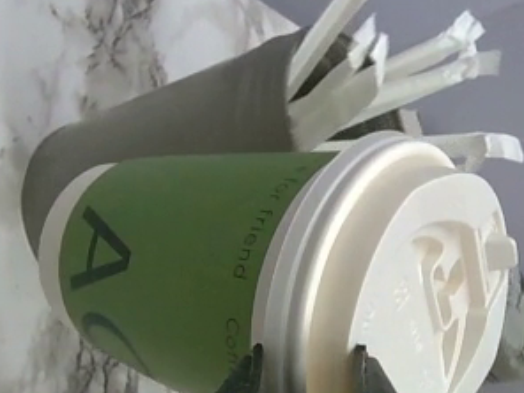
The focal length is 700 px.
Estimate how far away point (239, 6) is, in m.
0.510
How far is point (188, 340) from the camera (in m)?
0.169
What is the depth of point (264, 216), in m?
0.157
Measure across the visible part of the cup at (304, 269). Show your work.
Actual size ≈ 12.1 cm
Endpoints: (127, 161), (482, 379)
Size in pixels = √((482 - 127)² + (379 - 161)²) = 417 px
